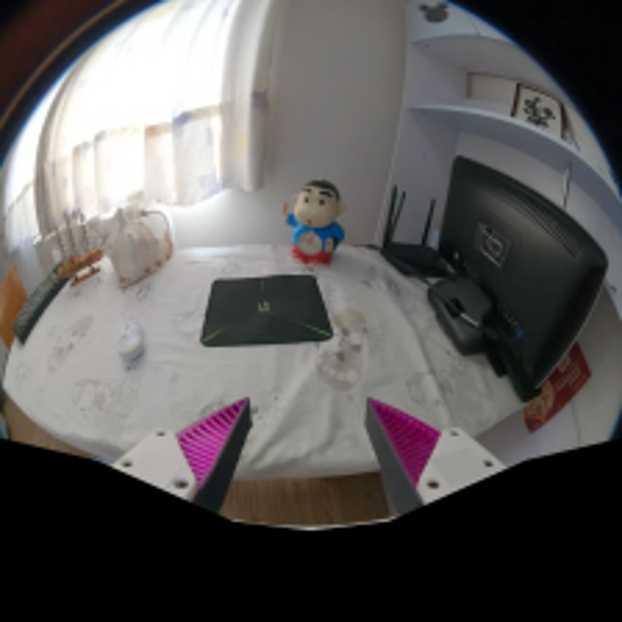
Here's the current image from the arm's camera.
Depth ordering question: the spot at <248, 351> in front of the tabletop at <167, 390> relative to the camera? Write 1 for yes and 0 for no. 0
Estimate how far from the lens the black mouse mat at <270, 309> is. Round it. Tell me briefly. Somewhere near 50 cm.
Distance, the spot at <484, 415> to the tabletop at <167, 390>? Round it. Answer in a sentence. They're about 58 cm apart.
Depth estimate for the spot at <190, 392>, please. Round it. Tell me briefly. About 34 cm from the camera.
